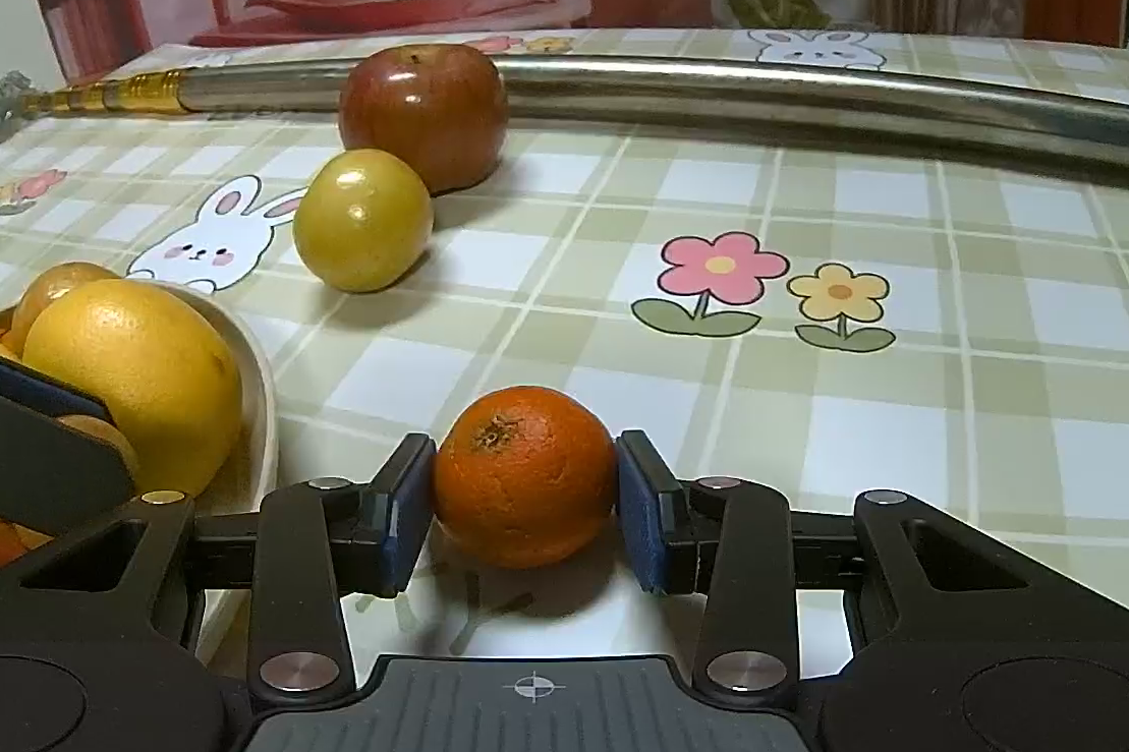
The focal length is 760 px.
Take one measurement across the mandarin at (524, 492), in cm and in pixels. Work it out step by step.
Real size ~ 3.5 cm
Endpoints: (524, 386), (524, 569)
Size in pixels = 569 - 386 = 183 px
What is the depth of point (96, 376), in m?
0.15
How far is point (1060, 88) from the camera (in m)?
0.32
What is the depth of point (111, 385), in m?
0.15
